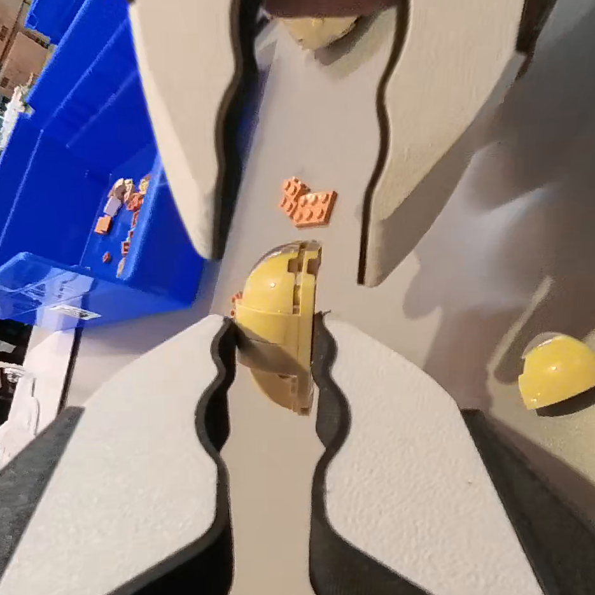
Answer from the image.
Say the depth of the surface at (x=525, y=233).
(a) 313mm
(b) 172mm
b
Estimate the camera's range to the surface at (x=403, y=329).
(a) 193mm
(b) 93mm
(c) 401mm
a
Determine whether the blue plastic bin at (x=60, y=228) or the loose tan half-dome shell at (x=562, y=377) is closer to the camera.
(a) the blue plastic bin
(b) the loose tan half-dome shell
b
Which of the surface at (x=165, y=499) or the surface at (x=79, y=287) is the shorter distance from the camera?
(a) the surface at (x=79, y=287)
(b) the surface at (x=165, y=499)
b
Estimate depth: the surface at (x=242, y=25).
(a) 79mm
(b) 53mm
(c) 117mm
c
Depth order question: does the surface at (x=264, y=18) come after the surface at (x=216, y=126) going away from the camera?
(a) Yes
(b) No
a
